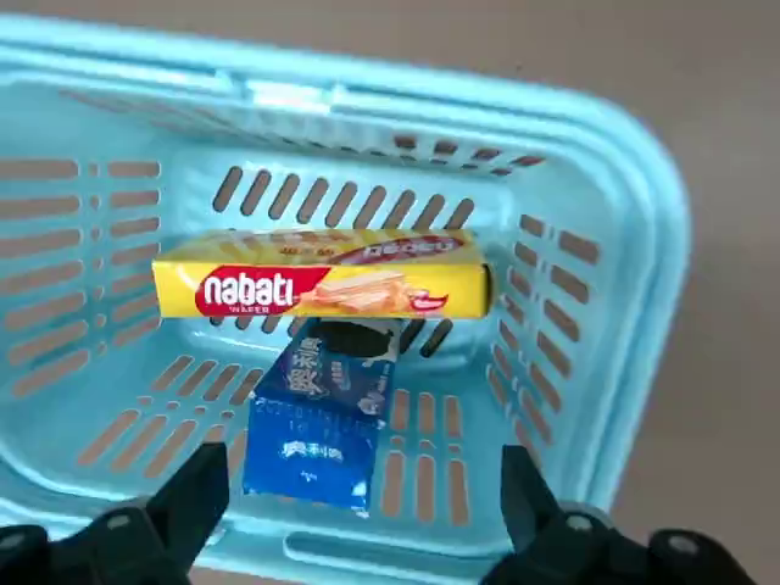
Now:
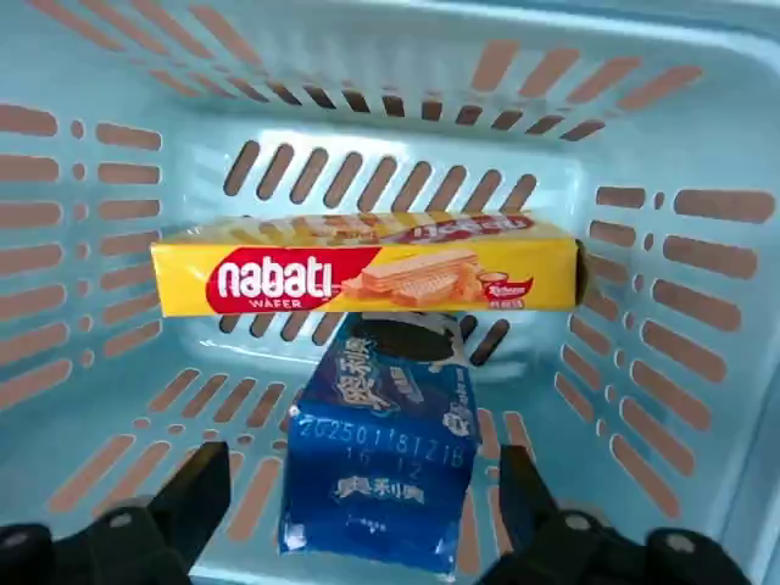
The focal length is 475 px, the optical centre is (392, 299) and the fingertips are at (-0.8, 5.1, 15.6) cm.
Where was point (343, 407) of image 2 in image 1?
[287, 393]
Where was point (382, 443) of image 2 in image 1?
[313, 418]
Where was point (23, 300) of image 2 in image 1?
[50, 305]
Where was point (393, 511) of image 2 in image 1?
[322, 465]
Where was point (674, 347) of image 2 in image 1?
[550, 352]
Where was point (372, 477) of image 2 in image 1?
[307, 442]
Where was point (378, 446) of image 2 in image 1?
[310, 421]
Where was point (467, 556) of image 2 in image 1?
[389, 502]
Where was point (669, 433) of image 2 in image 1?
[542, 416]
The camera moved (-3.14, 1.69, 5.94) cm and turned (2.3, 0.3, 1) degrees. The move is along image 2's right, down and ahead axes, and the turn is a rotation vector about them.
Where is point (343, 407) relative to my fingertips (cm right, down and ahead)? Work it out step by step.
Same point in image 1: (287, 393)
Lens distortion: small
With the camera's turn undone = (287, 393) rotated by (-2.3, -0.3, -1) degrees = (285, 415)
Shift in x = 285 - 343 = -58 px
Pixels from centre = 285 - 392 = -107 px
Depth = (focal length * move right - pixels from centre * move ahead) / shift = (475 * (-3.14) - (-107) * 5.94) / (-58) = (-1491.5 - (-635.58)) / (-58) = -855.92 / (-58) = 14.8 cm
Right of the camera = (x - centre x) * depth / focal length = (343 - 392) * 14.8 / 475 = -1.5 cm
Down from the camera = (y - centre y) * depth / focal length = (407 - 299) * 14.8 / 475 = 3.4 cm
From the fingertips = (right, down, depth) - fingertips = (-1.5, 3.4, 14.8) - (-0.8, 5.1, 15.6) = (-0.7, -1.7, -0.8) cm
Between the fingers? maybe
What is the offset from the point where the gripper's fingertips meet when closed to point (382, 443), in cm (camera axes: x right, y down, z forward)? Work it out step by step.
Same point in image 1: (313, 418)
Lens distortion: small
With the camera's turn undone = (313, 418) rotated by (-2.3, -0.3, -1) degrees = (312, 440)
Shift in x = 312 - 382 = -70 px
Pixels from centre = 312 - 392 = -80 px
Depth = (focal length * move right - pixels from centre * move ahead) / shift = (475 * (-3.14) - (-80) * 5.94) / (-70) = (-1491.5 - (-475.2)) / (-70) = -1016.3 / (-70) = 14.5 cm
Right of the camera = (x - centre x) * depth / focal length = (382 - 392) * 14.5 / 475 = -0.3 cm
Down from the camera = (y - centre y) * depth / focal length = (443 - 299) * 14.5 / 475 = 4.4 cm
From the fingertips = (right, down, depth) - fingertips = (-0.3, 4.4, 14.5) - (-0.8, 5.1, 15.6) = (0.5, -0.7, -1.1) cm
Between the fingers? yes
